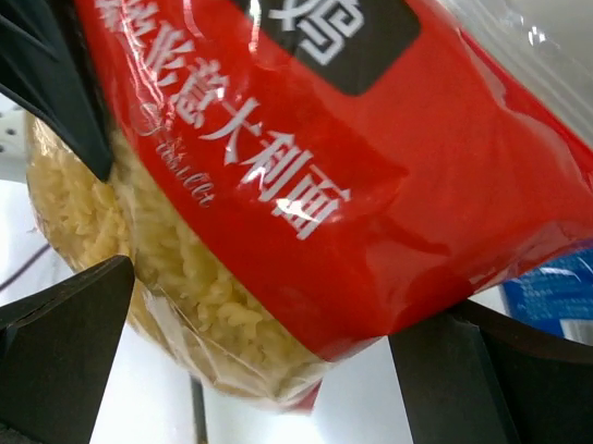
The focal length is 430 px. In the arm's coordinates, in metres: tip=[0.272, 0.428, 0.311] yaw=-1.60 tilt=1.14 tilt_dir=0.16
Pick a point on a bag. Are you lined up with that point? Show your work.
Bag: pixel (354, 144)
Spot straight below the gripper: (254, 266)
Gap right in the image ≈ 0.048 m
Gap up in the image ≈ 0.016 m
Image right, in the arm's axes = (cos(yaw), sin(yaw)) = (cos(-1.60), sin(-1.60)) = (-0.029, -1.000)
Image up, in the arm's axes = (-sin(yaw), cos(yaw)) = (1.000, -0.029)
Move = gap right × image right + gap up × image up = 0.048 × (-0.029, -1.000) + 0.016 × (1.000, -0.029) = (0.015, -0.048) m
New position = tip + move = (0.272, 0.428) + (0.015, -0.048) = (0.287, 0.380) m
Distance to move = √(0.015² + (-0.048)²) = 0.050 m
Lined up (within 0.02 m)? 0.050 ≥ 0.02, so no
